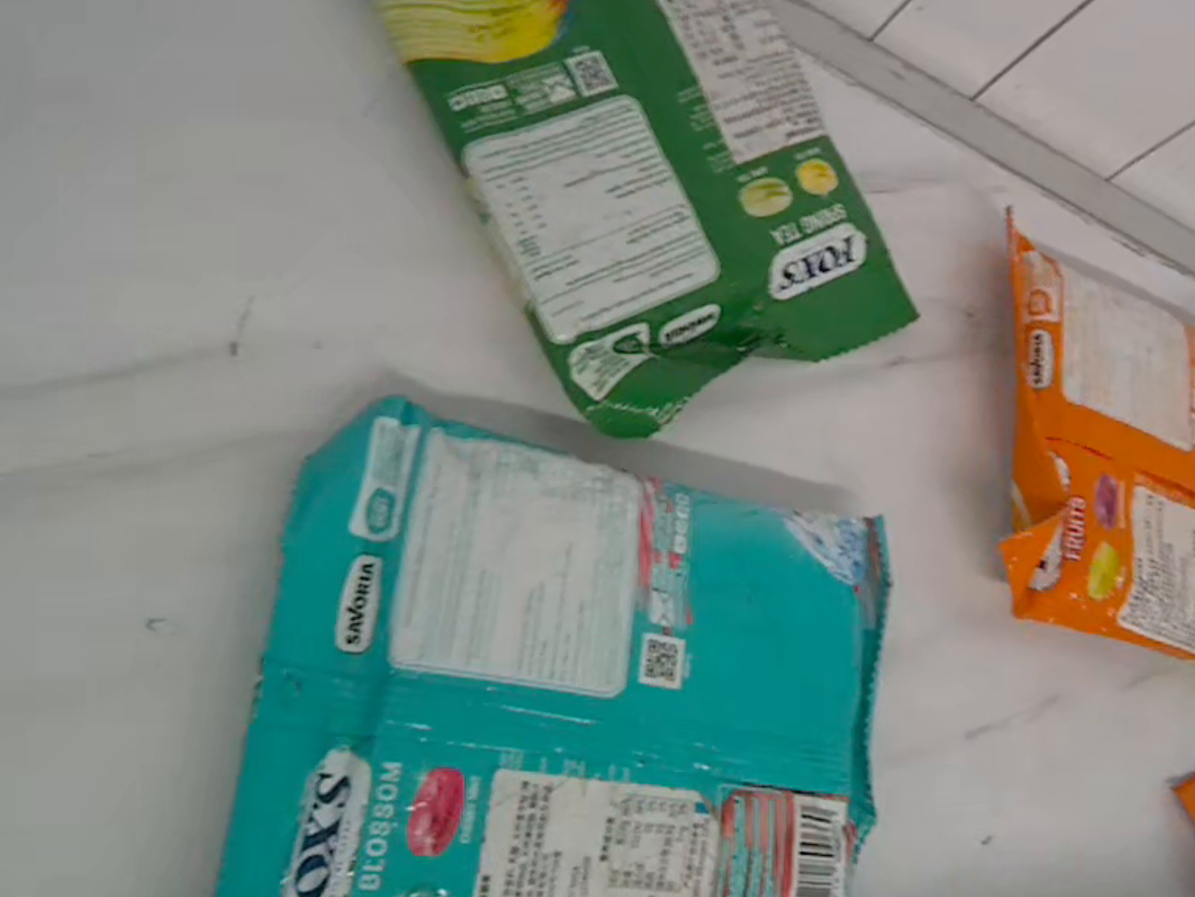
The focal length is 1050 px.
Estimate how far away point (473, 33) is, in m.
0.299
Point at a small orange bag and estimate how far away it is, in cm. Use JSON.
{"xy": [1150, 551], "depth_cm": 37.2}
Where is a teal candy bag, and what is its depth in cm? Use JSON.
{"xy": [556, 780], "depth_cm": 26.6}
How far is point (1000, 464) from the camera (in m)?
0.384
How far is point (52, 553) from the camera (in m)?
0.238
